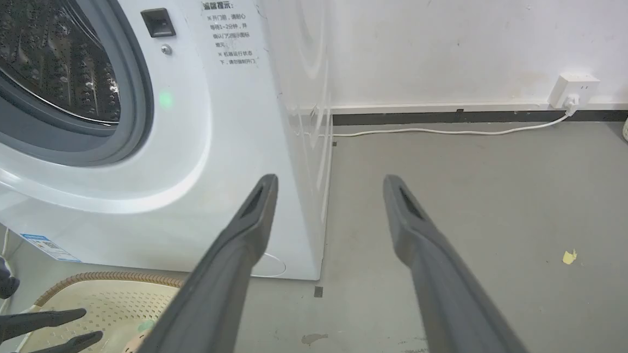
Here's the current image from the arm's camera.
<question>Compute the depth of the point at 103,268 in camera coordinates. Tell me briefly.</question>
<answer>The distance from the camera to the point at 103,268 is 59.3cm.</answer>
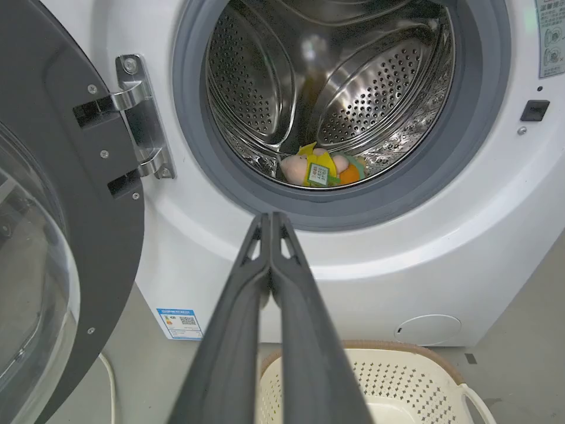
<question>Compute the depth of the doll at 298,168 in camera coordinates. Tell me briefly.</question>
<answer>The distance from the camera to the doll at 298,168 is 51.7cm.</answer>
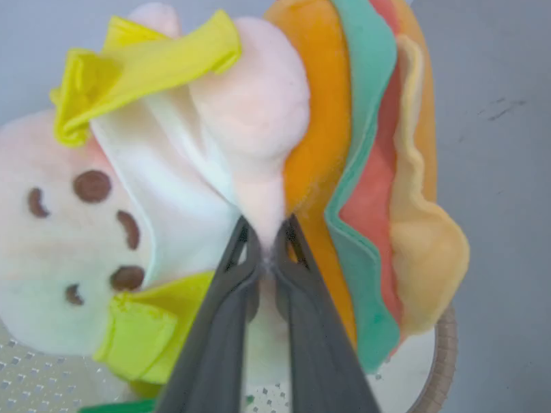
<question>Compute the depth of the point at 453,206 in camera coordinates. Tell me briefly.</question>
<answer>The distance from the camera to the point at 453,206 is 39.4cm.</answer>
